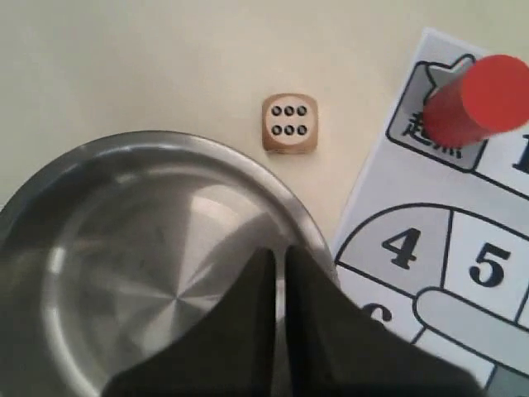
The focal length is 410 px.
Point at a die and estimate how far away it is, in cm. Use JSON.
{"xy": [289, 113], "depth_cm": 21.0}
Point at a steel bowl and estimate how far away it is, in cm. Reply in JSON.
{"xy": [126, 239], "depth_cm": 23.6}
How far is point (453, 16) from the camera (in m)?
0.237
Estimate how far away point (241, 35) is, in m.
0.243
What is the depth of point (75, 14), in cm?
24.8
